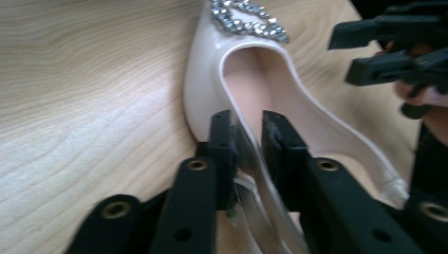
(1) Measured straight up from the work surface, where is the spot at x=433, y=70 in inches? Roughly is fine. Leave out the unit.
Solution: 4
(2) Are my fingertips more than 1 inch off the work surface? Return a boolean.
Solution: true
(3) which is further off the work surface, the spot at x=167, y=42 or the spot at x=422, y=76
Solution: spot at x=422, y=76
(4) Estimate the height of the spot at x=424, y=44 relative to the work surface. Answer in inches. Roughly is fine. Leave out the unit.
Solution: 3
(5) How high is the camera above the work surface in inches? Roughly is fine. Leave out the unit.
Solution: 5
